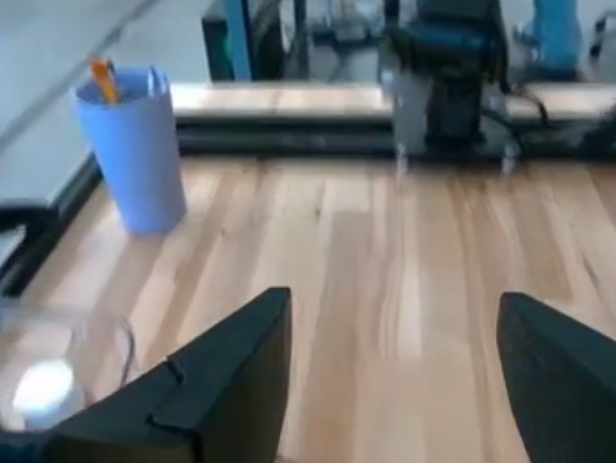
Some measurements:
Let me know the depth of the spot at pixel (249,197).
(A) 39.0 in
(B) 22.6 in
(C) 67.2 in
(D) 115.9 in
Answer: B
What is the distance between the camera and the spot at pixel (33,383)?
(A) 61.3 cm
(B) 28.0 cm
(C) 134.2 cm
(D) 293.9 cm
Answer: B
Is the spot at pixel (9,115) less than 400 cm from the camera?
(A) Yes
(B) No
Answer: A
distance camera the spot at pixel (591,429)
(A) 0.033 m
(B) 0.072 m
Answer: B
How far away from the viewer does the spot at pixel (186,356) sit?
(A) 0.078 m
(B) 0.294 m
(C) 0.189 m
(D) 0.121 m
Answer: A
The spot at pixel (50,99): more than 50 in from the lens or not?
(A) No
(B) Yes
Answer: B
